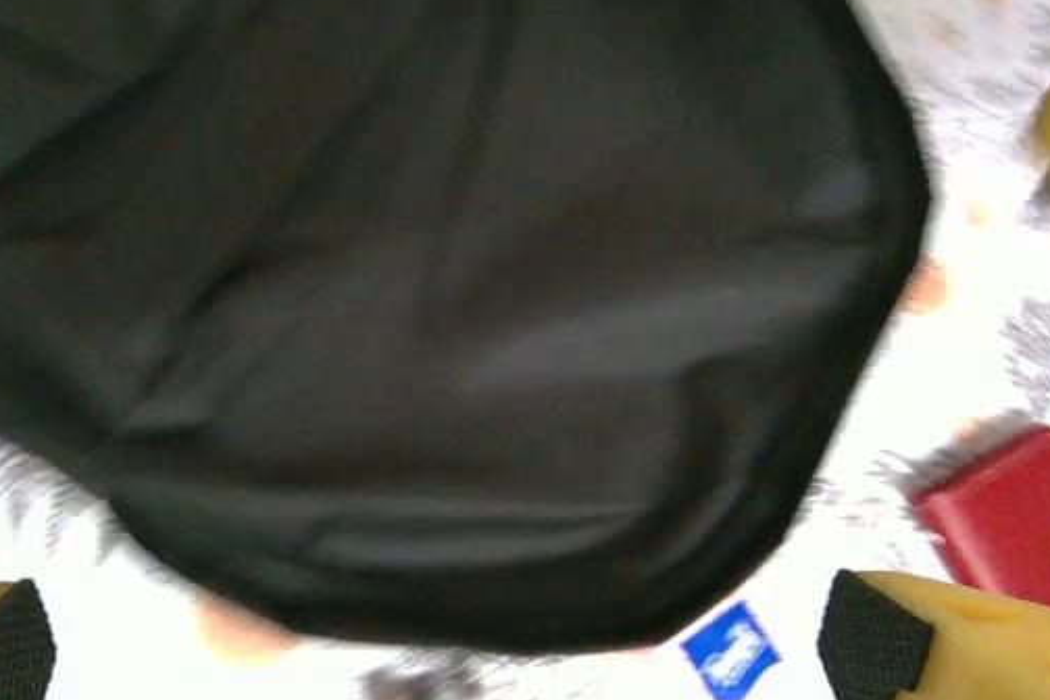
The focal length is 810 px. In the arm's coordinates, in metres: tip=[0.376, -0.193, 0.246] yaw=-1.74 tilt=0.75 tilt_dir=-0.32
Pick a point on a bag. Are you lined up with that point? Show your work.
Bag: at (415, 201)
Spot straight below the gripper: (358, 581)
Offset right in the picture ≈ 0.017 m
Offset up in the picture ≈ 0.121 m
Picture right, in the arm's axes = (cos(yaw), sin(yaw)) = (cos(-1.74), sin(-1.74)) = (-0.168, -0.986)
Picture up, in the arm's axes = (-sin(yaw), cos(yaw)) = (0.986, -0.168)
Move = offset right * picture right + offset up * picture up = 0.017 * (-0.168, -0.986) + 0.121 * (0.986, -0.168) = (0.116, -0.037) m
Target = tip + move = (0.376, -0.193) + (0.116, -0.037) = (0.492, -0.230) m
Distance to move = sqrt(0.116^2 + (-0.037)^2) = 0.122 m
Lined up (within 0.02 m)? 0.122 >= 0.02, so no
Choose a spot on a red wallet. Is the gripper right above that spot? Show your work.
Red wallet: at (1003, 515)
Spot straight below the gripper: (358, 581)
Offset right in the picture ≈ 0.269 m
Offset up in the picture ≈ 0.020 m
Picture right, in the arm's axes = (cos(yaw), sin(yaw)) = (cos(-1.74), sin(-1.74)) = (-0.168, -0.986)
Picture up, in the arm's axes = (-sin(yaw), cos(yaw)) = (0.986, -0.168)
Move = offset right * picture right + offset up * picture up = 0.269 * (-0.168, -0.986) + 0.020 * (0.986, -0.168) = (-0.025, -0.269) m
Target = tip + move = (0.376, -0.193) + (-0.025, -0.269) = (0.351, -0.462) m
Distance to move = sqrt((-0.025)^2 + (-0.269)^2) = 0.270 m
Lined up (within 0.02 m)? 0.270 >= 0.02, so no
